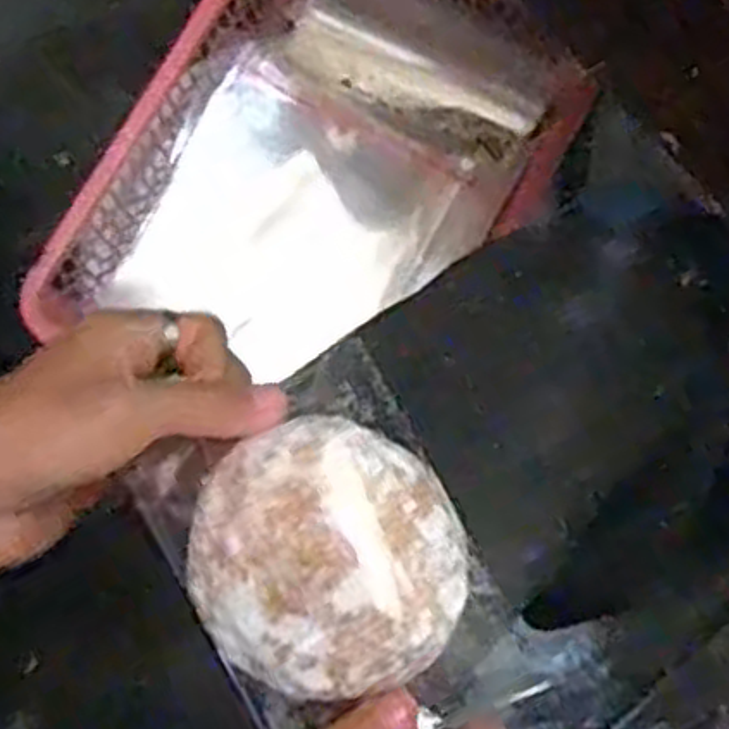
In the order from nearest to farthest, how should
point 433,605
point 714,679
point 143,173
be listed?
point 433,605 → point 143,173 → point 714,679

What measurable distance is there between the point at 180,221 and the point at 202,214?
0.01 metres

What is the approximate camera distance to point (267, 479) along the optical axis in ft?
1.20

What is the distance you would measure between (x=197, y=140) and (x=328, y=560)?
1.053 feet

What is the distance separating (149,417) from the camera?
0.36m

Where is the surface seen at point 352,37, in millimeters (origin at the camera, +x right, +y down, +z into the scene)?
(-7, -182, 612)

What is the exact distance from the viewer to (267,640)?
0.36m

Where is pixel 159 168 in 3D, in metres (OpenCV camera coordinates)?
(-0.111, -0.106, 0.599)

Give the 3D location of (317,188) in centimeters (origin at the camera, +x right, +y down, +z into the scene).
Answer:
(-2.6, -9.9, 62.5)

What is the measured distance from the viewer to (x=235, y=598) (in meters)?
0.36

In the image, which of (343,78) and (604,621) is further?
(604,621)

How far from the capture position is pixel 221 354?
1.303ft

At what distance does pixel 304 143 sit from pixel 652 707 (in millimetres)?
494

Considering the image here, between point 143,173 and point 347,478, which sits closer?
point 347,478

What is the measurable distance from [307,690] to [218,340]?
0.12 meters

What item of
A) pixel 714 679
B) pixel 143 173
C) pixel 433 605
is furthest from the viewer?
pixel 714 679

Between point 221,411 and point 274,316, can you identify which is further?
point 274,316

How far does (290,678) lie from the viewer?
1.173 ft

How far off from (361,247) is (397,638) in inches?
12.55

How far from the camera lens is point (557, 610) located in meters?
0.86

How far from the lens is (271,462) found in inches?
14.42

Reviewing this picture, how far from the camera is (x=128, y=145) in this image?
0.56 metres

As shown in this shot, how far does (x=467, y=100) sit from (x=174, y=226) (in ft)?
0.58
